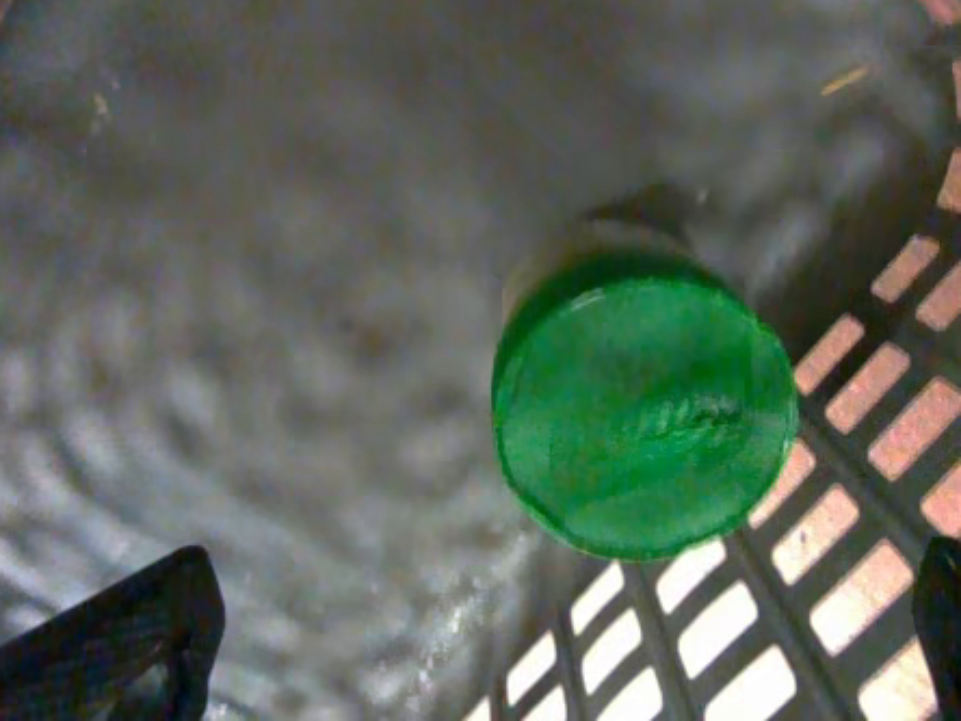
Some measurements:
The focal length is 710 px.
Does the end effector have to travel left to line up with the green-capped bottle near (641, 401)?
Nope

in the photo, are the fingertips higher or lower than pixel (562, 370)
In the photo, the fingertips appear lower than pixel (562, 370).

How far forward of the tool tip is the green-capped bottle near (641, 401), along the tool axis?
5.4cm from the fingertips.

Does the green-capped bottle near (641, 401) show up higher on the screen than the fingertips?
Yep.

